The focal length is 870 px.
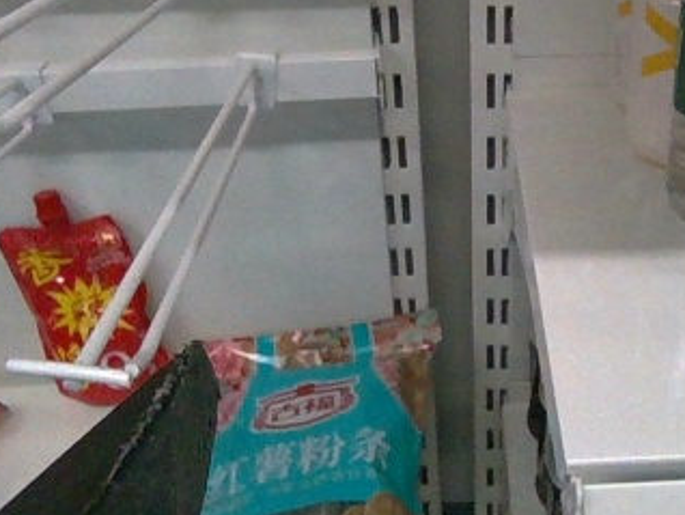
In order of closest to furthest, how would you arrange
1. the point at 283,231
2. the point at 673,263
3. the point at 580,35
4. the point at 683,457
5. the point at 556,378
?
the point at 683,457, the point at 556,378, the point at 673,263, the point at 580,35, the point at 283,231

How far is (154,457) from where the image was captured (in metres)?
0.088

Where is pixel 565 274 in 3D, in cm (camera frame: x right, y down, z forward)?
(10.5, 0.9, 40.5)

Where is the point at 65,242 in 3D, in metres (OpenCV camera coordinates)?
(-0.195, -0.012, 0.664)

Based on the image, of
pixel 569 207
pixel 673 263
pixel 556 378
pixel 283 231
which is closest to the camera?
pixel 556 378

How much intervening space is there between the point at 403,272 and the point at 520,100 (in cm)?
18.2

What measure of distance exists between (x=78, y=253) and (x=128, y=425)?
601 millimetres

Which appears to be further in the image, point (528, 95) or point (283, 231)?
point (283, 231)

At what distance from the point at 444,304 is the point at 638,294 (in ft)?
1.102

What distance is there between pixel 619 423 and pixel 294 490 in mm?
292

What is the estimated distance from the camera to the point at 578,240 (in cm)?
43.0

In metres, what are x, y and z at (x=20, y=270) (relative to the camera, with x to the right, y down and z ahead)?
(-0.230, 0.008, 0.679)

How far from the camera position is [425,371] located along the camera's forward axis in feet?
2.193

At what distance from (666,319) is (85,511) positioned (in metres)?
0.331

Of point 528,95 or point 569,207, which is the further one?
point 528,95

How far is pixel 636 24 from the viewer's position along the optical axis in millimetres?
449

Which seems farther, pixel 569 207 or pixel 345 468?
pixel 345 468

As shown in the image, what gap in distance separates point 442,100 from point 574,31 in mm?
108

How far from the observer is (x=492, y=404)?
30.05 inches

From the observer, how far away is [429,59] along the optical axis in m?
0.601

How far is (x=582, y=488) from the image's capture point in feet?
1.001

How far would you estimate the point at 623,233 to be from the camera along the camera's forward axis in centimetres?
42.9

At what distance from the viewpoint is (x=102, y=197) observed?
2.144ft
